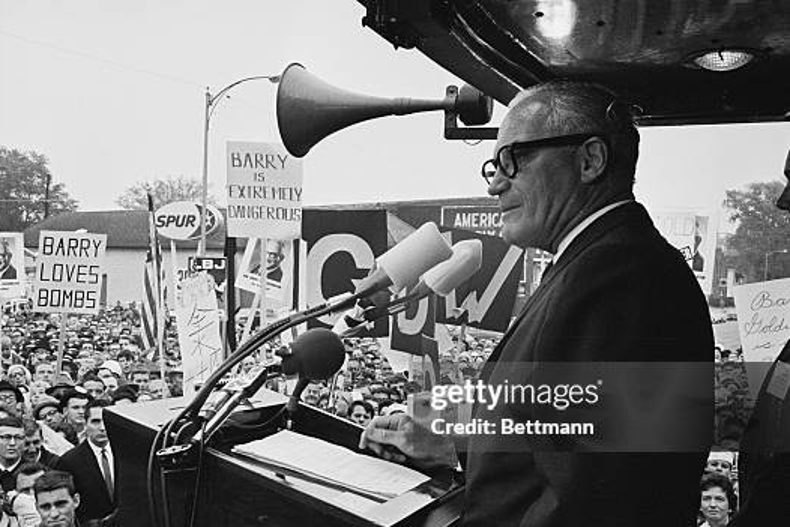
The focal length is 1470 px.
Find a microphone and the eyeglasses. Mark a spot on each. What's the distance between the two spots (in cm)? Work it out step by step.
Microphone: pixel (433, 281), depth ≈ 204.2 cm
Eyeglasses: pixel (509, 152), depth ≈ 200.1 cm
Gap across the image ≈ 20.2 cm
Depth gap = 204.2 − 200.1 = 4.1 cm
Total distance = √(gap across the image² + depth gap²) = √(20.2² + 4.1²) = 20.6 cm
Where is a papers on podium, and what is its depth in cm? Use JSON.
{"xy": [332, 464], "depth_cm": 191.8}
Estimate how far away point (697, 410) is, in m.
1.915
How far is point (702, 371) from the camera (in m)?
1.888
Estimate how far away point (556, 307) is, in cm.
184.9
